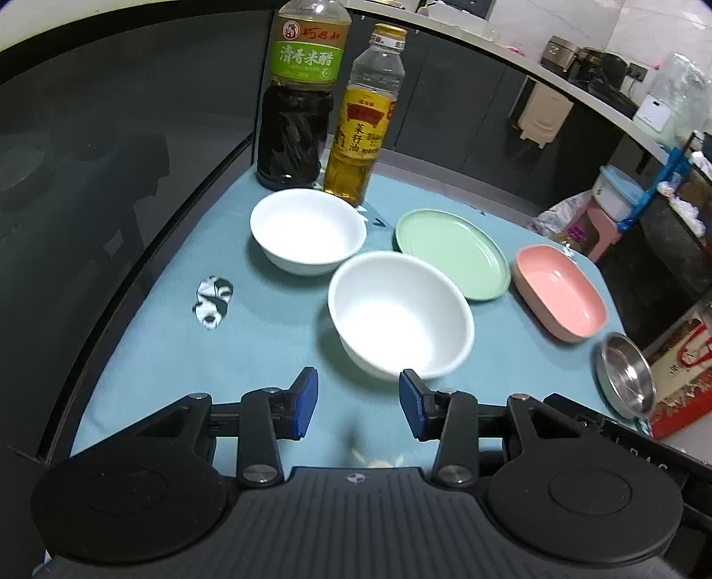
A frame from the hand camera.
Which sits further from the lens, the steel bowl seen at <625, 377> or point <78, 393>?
steel bowl seen at <625, 377>

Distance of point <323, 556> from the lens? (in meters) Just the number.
0.040

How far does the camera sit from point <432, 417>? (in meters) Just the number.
0.103

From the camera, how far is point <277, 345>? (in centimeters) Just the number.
25.1

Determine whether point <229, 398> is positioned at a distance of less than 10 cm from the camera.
No

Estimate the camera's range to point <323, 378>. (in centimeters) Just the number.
24.3

